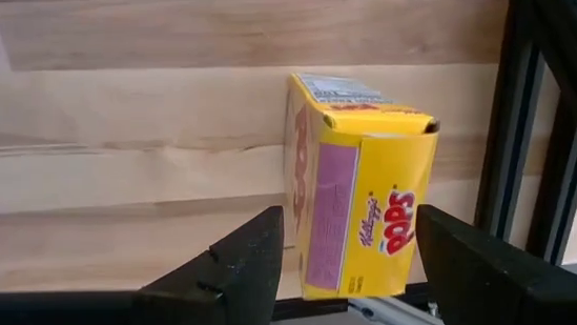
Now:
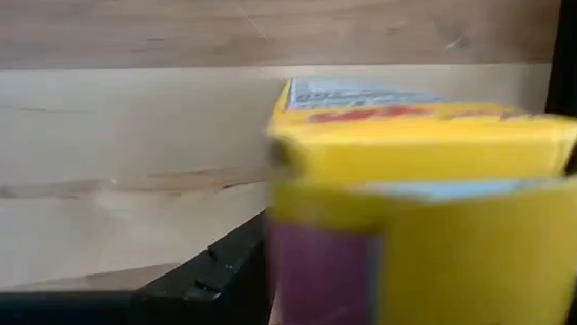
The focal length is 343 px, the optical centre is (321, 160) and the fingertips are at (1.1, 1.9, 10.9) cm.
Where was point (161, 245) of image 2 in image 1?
[204, 185]
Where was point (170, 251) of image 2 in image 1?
[210, 190]
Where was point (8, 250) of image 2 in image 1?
[109, 182]
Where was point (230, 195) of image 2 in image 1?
[250, 153]
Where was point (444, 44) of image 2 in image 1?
[407, 49]
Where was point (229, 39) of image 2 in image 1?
[250, 48]
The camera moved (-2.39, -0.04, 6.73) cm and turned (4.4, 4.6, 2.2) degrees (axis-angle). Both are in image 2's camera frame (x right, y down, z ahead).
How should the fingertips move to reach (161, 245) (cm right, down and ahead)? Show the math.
Match in image 1: (204, 185)
Lens distortion: small
Corrected for the turn = (204, 185) rotated by (-4.4, -4.6, -2.2) degrees = (173, 218)
Shift in y = 218 - 245 = -27 px
Pixels from centre = 218 - 160 = 58 px
Depth = (focal length * move down - pixels from centre * move ahead) / shift = (343 * (-0.04) - 58 * 6.73) / (-27) = (-13.72 - 390.34) / (-27) = -404.06 / (-27) = 15.0 cm
Right of the camera = (x - centre x) * depth / focal length = (161 - 321) * 15.0 / 343 = -7.0 cm
Down from the camera = (y - centre y) * depth / focal length = (245 - 160) * 15.0 / 343 = 3.7 cm
Offset = (right, down, depth) - fingertips = (-7.0, 3.7, 15.0) - (1.1, 1.9, 10.9) = (-8.1, 1.8, 4.1) cm
Would the fingertips close on that exact spot? no
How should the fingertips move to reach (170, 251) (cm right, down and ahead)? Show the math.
Match in image 1: (210, 190)
Lens distortion: small
Corrected for the turn = (210, 190) rotated by (-4.4, -4.6, -2.2) degrees = (179, 223)
Shift in y = 223 - 251 = -28 px
Pixels from centre = 223 - 160 = 63 px
Depth = (focal length * move down - pixels from centre * move ahead) / shift = (343 * (-0.04) - 63 * 6.73) / (-28) = (-13.72 - 423.99) / (-28) = -437.71 / (-28) = 15.6 cm
Right of the camera = (x - centre x) * depth / focal length = (170 - 321) * 15.6 / 343 = -6.9 cm
Down from the camera = (y - centre y) * depth / focal length = (251 - 160) * 15.6 / 343 = 4.1 cm
Offset = (right, down, depth) - fingertips = (-6.9, 4.1, 15.6) - (1.1, 1.9, 10.9) = (-8.0, 2.2, 4.7) cm
Would the fingertips close on that exact spot? no
